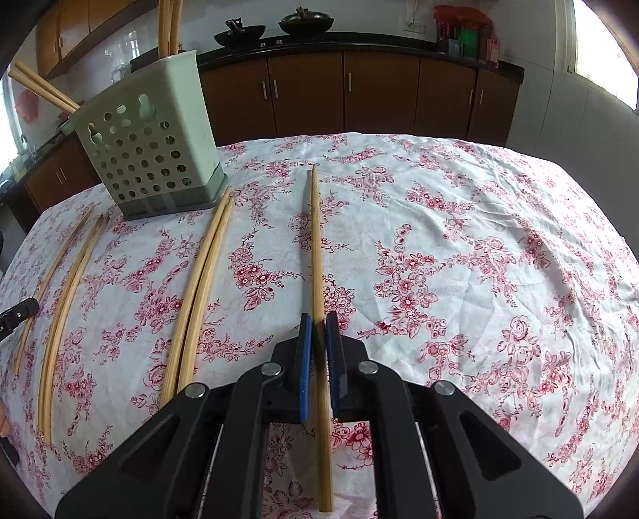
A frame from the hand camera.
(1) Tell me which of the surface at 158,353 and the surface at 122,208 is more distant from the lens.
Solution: the surface at 122,208
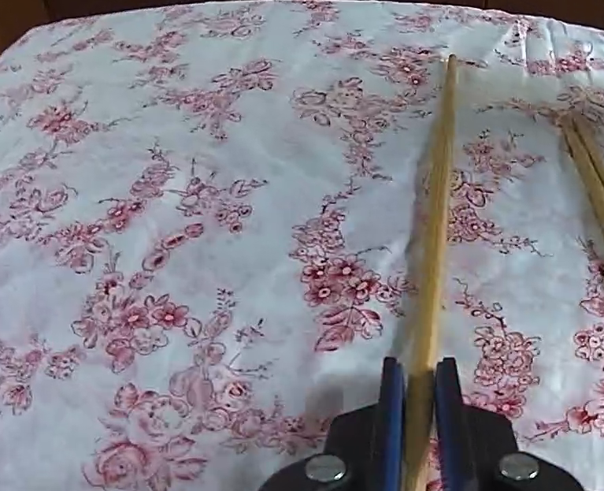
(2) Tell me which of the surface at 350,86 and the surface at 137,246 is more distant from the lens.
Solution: the surface at 350,86
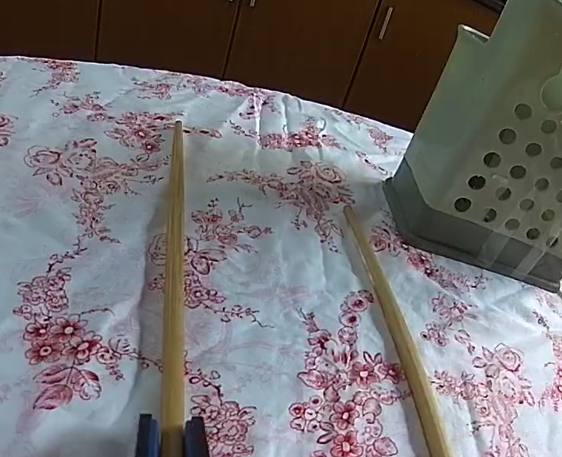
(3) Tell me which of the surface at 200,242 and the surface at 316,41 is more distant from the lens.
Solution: the surface at 316,41
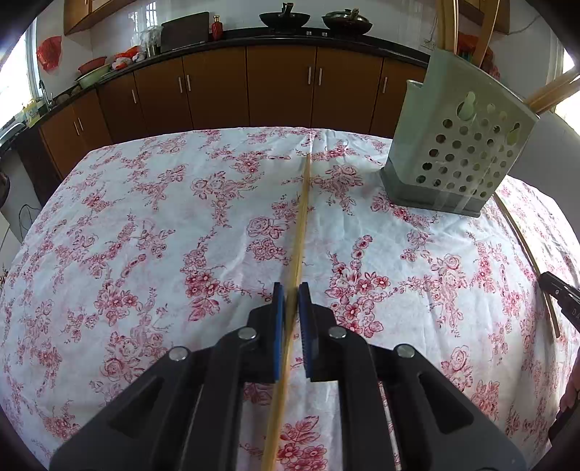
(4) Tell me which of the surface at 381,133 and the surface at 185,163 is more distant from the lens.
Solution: the surface at 381,133
